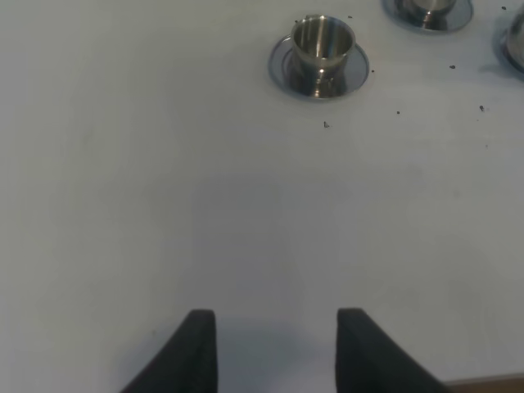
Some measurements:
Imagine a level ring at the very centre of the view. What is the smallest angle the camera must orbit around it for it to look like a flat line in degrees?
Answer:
56 degrees
